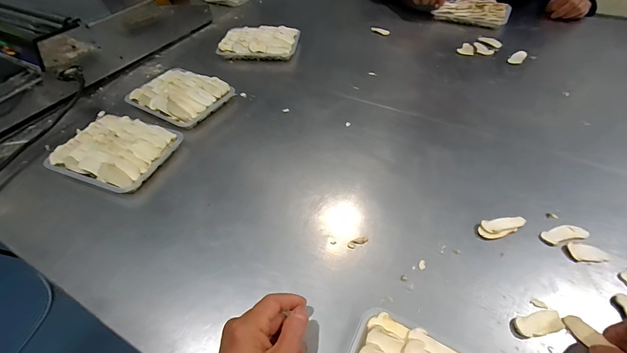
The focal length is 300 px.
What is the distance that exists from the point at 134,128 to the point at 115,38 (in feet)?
1.035

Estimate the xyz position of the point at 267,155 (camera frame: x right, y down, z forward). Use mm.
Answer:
(-74, -34, 492)

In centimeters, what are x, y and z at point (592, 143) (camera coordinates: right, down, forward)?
(44.7, -5.3, 48.4)

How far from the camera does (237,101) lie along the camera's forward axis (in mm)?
609

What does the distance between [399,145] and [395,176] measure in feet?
0.180

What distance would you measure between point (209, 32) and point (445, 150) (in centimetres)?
71.2

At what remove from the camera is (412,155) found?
1.621 feet

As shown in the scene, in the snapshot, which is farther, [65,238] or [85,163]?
[85,163]

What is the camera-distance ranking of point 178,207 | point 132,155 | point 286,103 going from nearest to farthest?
1. point 178,207
2. point 132,155
3. point 286,103

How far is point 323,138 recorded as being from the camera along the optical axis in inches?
20.65

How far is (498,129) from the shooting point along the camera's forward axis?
507mm

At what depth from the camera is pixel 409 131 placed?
513 mm

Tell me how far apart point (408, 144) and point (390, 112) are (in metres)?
0.075

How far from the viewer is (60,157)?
1.572 feet

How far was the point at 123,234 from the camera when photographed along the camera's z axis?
0.391 metres

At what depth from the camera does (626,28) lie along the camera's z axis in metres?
0.739

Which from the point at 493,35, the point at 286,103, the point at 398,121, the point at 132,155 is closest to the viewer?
the point at 132,155

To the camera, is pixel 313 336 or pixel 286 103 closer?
pixel 313 336

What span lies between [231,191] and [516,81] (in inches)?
22.80

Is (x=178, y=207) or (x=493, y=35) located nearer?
(x=178, y=207)

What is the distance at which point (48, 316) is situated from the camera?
1037mm

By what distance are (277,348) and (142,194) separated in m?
0.310

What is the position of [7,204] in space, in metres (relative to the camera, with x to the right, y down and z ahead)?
(-0.491, 0.045, 0.487)
